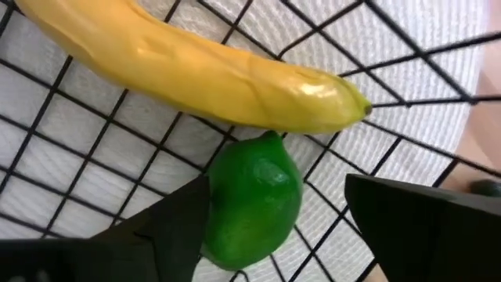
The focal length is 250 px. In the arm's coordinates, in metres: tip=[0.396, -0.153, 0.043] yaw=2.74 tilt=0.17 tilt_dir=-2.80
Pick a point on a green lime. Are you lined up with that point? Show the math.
Green lime: at (252, 199)
Going straight down, the gripper lands at: (279, 184)
Error right in the picture ≈ -0.012 m
Error up in the picture ≈ -0.005 m
Picture right, in the arm's axes = (cos(yaw), sin(yaw)) = (cos(2.74), sin(2.74)) = (-0.920, 0.391)
Picture up, in the arm's axes = (-sin(yaw), cos(yaw)) = (-0.391, -0.920)
Move = error right · picture right + error up · picture up = -0.012 · (-0.920, 0.391) + (-0.005) · (-0.391, -0.920) = (0.013, 0.000) m
Target = tip + move = (0.396, -0.153) + (0.013, 0.000) = (0.409, -0.153) m
Distance to move = √(0.013² + 0.000²) = 0.013 m
Lined up (within 0.02 m)? 0.013 < 0.02, so yes
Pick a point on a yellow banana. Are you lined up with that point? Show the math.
Yellow banana: at (196, 66)
Going straight down, the gripper lands at: (279, 184)
Error right in the picture ≈ -0.032 m
Error up in the picture ≈ 0.048 m
Picture right, in the arm's axes = (cos(yaw), sin(yaw)) = (cos(2.74), sin(2.74)) = (-0.920, 0.391)
Picture up, in the arm's axes = (-sin(yaw), cos(yaw)) = (-0.391, -0.920)
Move = error right · picture right + error up · picture up = -0.032 · (-0.920, 0.391) + 0.048 · (-0.391, -0.920) = (0.011, -0.057) m
Target = tip + move = (0.396, -0.153) + (0.011, -0.057) = (0.407, -0.210) m
Distance to move = √(0.011² + (-0.057)²) = 0.058 m
Lined up (within 0.02 m)? 0.058 ≥ 0.02, so no
